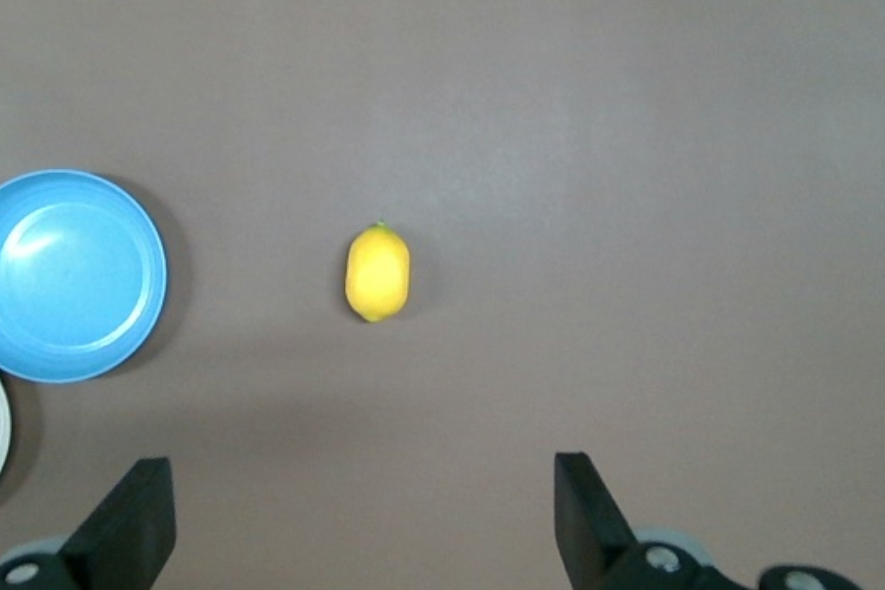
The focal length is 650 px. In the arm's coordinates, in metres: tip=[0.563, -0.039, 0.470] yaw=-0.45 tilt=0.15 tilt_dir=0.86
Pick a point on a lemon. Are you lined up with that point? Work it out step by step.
Lemon: pixel (379, 262)
Where the gripper would land: (373, 306)
Error right in the picture ≈ 0.005 m
Error up in the picture ≈ 0.039 m
Picture right, in the arm's axes = (cos(yaw), sin(yaw)) = (cos(-0.45), sin(-0.45)) = (0.900, -0.435)
Picture up, in the arm's axes = (-sin(yaw), cos(yaw)) = (0.435, 0.900)
Move = error right · picture right + error up · picture up = 0.005 · (0.900, -0.435) + 0.039 · (0.435, 0.900) = (0.021, 0.033) m
New position = tip + move = (0.563, -0.039) + (0.021, 0.033) = (0.584, -0.006) m
Length of the move = √(0.021² + 0.033²) = 0.039 m
Lined up (within 0.02 m)? 0.039 ≥ 0.02, so no
